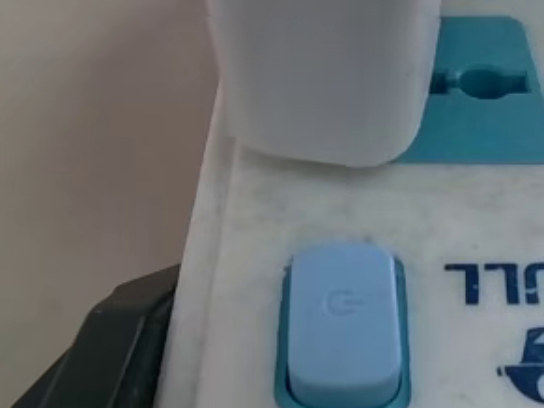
<question>I want the one farther from the camera, the spot at pixel (4, 158) or the spot at pixel (354, 392).</question>
<answer>The spot at pixel (4, 158), by depth.</answer>
<question>camera to the spot at pixel (45, 167) distance pls
(Unit: cm)</question>
<answer>It's roughly 14cm from the lens.</answer>
<question>I'm checking: the switch at pixel (346, 332) further than 5cm from the camera? (yes/no)</question>
<answer>yes</answer>
<question>Determine the distance from the spot at pixel (354, 392) to the spot at pixel (410, 62). (Unit: cm)</question>
<answer>Approximately 4cm.</answer>
<question>camera distance: the spot at pixel (30, 219) less than the spot at pixel (346, 233)? (yes/no)</question>
<answer>no</answer>
<question>Quick one: depth of the spot at pixel (223, 43) (cm)?</question>
<answer>Maybe 8cm.</answer>
<question>In this picture, how far from the camera is the spot at pixel (410, 62) (cm)?</question>
<answer>8cm or so.</answer>
